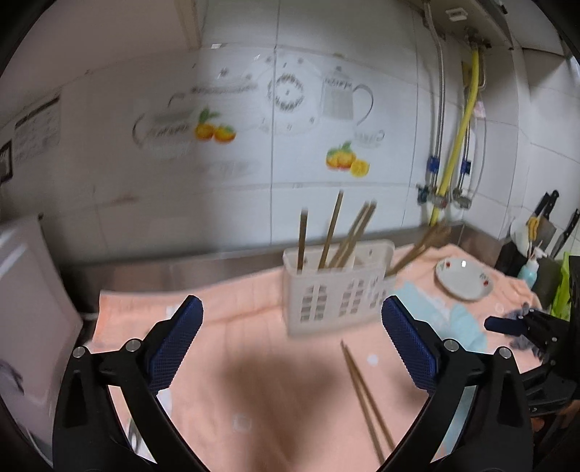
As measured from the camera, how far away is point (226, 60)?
260 millimetres

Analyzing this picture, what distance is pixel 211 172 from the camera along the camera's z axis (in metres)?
0.33

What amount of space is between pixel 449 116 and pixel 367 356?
60.2 centimetres

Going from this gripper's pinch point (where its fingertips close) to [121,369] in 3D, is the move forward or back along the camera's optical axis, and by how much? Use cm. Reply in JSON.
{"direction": "back", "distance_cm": 8.3}

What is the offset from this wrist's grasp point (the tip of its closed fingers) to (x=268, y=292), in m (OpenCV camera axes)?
(-0.042, 0.068, 0.264)

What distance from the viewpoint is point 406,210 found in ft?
1.64

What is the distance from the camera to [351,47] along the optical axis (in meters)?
0.30

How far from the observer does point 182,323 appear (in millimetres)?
85

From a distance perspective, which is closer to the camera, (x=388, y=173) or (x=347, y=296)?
(x=347, y=296)

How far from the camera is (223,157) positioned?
12.96 inches

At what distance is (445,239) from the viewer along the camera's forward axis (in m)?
0.57

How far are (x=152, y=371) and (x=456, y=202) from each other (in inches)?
27.34

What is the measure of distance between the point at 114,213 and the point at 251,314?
311mm

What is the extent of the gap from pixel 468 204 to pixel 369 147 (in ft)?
1.11

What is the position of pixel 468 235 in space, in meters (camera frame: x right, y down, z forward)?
(0.587, 0.002, 0.571)

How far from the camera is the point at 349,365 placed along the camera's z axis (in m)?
0.30

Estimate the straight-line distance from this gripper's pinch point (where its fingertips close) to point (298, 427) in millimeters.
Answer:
221

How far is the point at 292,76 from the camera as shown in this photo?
0.990 ft

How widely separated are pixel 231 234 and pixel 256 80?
0.27 meters

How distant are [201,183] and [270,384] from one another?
0.33 m

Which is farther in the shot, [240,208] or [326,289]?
[240,208]

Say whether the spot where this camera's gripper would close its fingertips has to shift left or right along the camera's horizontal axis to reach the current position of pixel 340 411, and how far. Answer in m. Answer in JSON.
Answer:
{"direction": "right", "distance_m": 0.064}

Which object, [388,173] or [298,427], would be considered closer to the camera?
[298,427]

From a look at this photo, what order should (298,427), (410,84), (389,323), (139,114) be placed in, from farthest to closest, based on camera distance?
1. (410,84)
2. (139,114)
3. (298,427)
4. (389,323)

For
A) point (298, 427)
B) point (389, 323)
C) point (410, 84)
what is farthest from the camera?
point (410, 84)

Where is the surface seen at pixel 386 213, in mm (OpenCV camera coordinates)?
(219, -50, 482)

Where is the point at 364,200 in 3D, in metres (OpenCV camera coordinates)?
(0.151, -0.071, 0.448)
